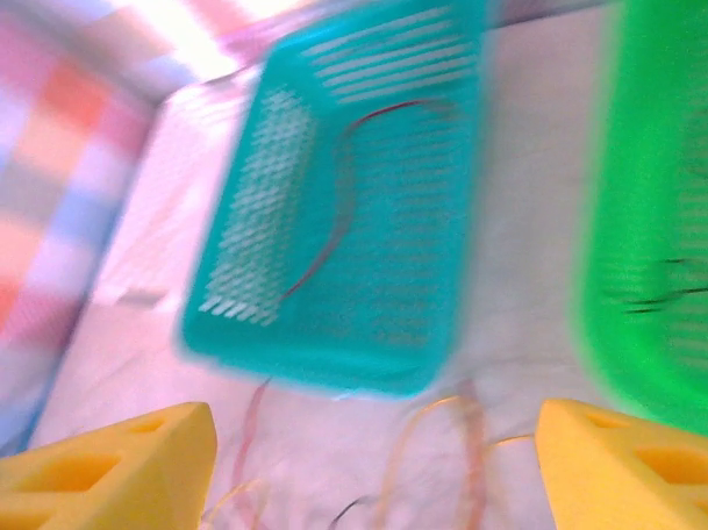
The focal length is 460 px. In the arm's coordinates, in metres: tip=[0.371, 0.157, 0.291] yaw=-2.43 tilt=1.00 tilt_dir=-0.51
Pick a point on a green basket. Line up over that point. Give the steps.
Green basket: pixel (663, 312)
Going straight down, the gripper lands at: (567, 457)
Offset right in the image: about 0.080 m
Offset up in the image: about 0.088 m
Image right, in the arm's axes = (cos(yaw), sin(yaw)) = (cos(-2.43), sin(-2.43)) = (-0.757, -0.653)
Image up, in the arm's axes = (-sin(yaw), cos(yaw)) = (0.653, -0.757)
Move = offset right * image right + offset up * image up = 0.080 * (-0.757, -0.653) + 0.088 * (0.653, -0.757) = (-0.003, -0.119) m
New position = tip + move = (0.371, 0.157) + (-0.003, -0.119) = (0.368, 0.038) m
Distance to move = sqrt((-0.003)^2 + (-0.119)^2) = 0.119 m
Lined up to begin with (within 0.02 m)? 0.119 >= 0.02, so no
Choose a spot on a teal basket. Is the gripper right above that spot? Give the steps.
Teal basket: pixel (367, 323)
Going straight down, the gripper lands at: (567, 457)
Offset right in the image: about -0.153 m
Offset up in the image: about 0.120 m
Image right, in the arm's axes = (cos(yaw), sin(yaw)) = (cos(-2.43), sin(-2.43)) = (-0.757, -0.653)
Image up, in the arm's axes = (-sin(yaw), cos(yaw)) = (0.653, -0.757)
Move = offset right * image right + offset up * image up = -0.153 * (-0.757, -0.653) + 0.120 * (0.653, -0.757) = (0.194, 0.009) m
New position = tip + move = (0.371, 0.157) + (0.194, 0.009) = (0.565, 0.166) m
Distance to move = sqrt(0.194^2 + 0.009^2) = 0.194 m
Lined up (within 0.02 m)? 0.194 >= 0.02, so no
